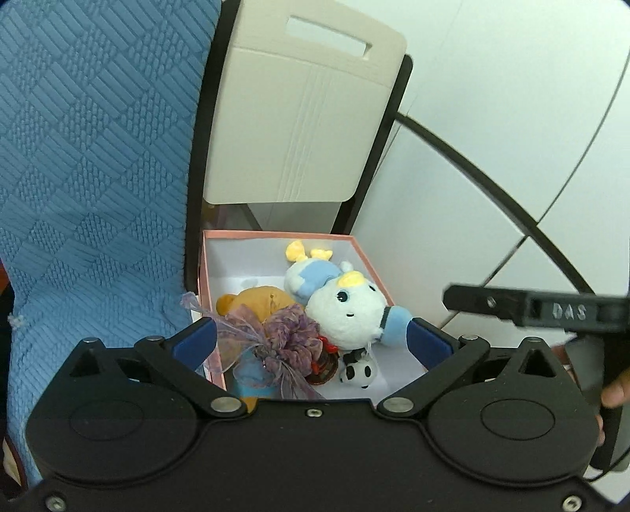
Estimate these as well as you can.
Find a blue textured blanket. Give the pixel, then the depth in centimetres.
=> 91,157, 31.4 cm
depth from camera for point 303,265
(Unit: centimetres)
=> 51.7 cm
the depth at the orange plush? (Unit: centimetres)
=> 40.7 cm
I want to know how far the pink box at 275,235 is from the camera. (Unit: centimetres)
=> 55.3 cm
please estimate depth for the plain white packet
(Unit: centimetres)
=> Not in frame
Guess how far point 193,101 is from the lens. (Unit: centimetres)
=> 33.1 cm
